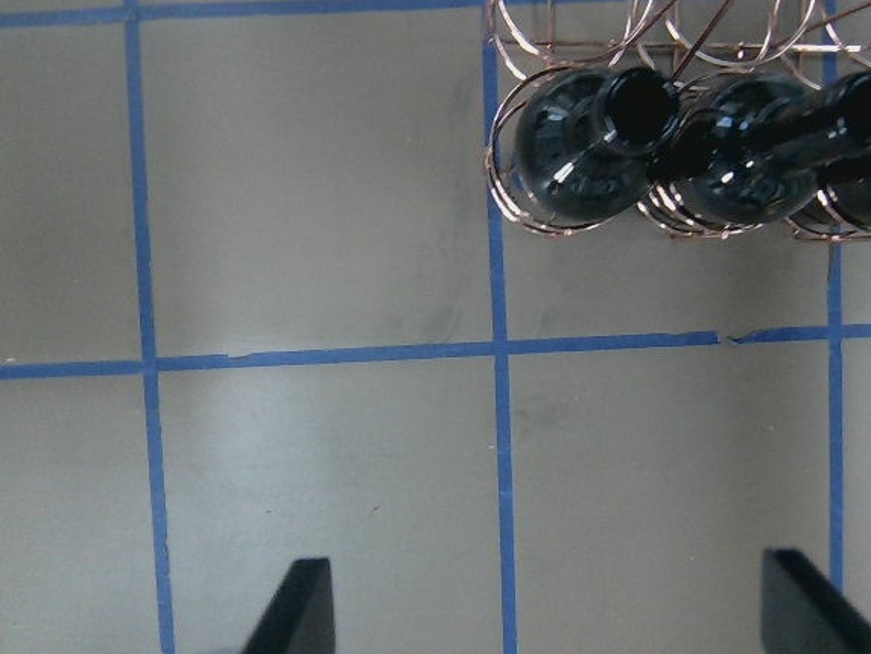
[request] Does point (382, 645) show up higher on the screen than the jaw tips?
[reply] No.
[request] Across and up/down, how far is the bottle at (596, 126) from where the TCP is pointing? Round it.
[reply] The move is 1 inch to the right and 4 inches up.
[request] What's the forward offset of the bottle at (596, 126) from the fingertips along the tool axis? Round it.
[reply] The bottle at (596, 126): 4 inches.
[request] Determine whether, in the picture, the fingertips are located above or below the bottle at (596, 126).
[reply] In the picture, the fingertips are below the bottle at (596, 126).
